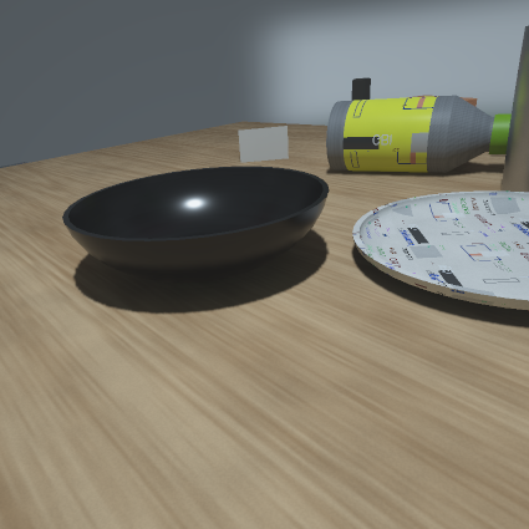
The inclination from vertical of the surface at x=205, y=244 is 16°.
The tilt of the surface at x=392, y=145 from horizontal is 85°.
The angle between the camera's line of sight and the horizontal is 23°.
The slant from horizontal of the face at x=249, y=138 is 90°.
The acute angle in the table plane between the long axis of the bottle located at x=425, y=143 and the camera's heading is 63°.
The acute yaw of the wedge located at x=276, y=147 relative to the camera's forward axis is 1°.
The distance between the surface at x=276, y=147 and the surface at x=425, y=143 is 17.7 centimeters.
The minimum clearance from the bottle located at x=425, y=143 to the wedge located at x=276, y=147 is 7.2 centimeters.
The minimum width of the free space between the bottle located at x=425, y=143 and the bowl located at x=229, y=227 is 13.0 centimeters.
